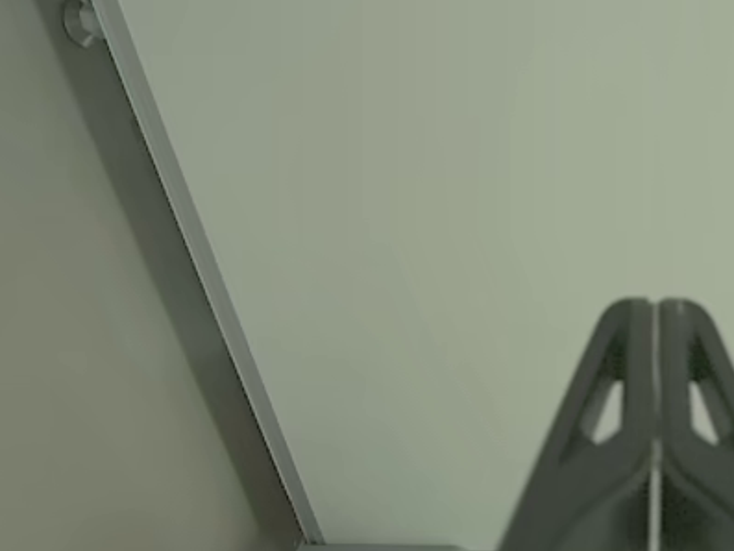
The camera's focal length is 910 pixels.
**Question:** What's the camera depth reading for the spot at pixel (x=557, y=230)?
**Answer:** 68.8 centimeters

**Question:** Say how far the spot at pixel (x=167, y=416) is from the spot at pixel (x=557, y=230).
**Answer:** 41.7 centimeters

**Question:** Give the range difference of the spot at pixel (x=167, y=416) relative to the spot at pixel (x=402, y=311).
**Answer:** 12.1 centimeters

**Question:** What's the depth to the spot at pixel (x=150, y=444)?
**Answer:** 87.8 centimeters

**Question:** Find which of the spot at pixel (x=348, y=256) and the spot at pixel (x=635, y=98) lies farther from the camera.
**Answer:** the spot at pixel (x=348, y=256)

